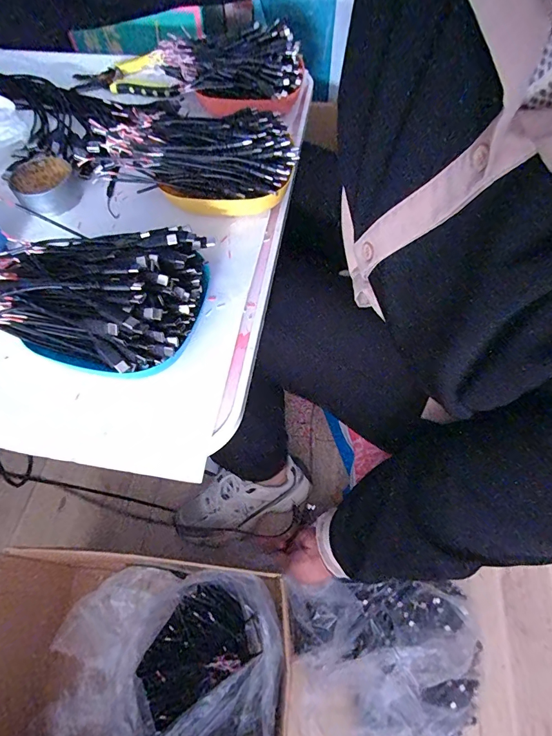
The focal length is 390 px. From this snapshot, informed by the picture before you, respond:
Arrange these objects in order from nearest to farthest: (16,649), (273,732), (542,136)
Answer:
(542,136)
(273,732)
(16,649)

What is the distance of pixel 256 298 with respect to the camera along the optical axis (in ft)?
1.17

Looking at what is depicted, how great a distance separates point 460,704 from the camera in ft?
1.81

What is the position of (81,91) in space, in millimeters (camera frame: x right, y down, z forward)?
(-266, -378, 534)

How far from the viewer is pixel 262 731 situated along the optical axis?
17.71 inches

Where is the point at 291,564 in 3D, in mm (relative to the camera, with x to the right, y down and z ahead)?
(22, 282, 560)

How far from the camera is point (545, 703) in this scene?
0.62 metres

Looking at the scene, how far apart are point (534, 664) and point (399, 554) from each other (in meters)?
0.52

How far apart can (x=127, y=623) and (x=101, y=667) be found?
63 mm

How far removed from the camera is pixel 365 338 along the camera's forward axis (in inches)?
18.22

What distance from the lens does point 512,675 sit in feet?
2.12

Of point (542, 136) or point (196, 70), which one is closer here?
point (542, 136)

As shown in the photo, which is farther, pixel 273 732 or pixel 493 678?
pixel 493 678

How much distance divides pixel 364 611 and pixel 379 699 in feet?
0.38

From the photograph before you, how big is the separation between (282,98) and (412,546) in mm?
513

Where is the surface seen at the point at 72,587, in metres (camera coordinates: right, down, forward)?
(-0.334, 0.360, 0.641)

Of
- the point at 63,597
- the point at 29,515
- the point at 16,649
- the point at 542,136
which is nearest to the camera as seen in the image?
the point at 542,136

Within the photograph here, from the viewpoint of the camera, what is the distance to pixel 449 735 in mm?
547

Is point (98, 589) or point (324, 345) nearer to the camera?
point (324, 345)

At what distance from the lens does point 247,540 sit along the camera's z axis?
0.68 m

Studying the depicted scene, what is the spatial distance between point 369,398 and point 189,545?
1.554 ft

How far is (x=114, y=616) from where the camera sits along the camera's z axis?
64.3cm

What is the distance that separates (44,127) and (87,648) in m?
0.74
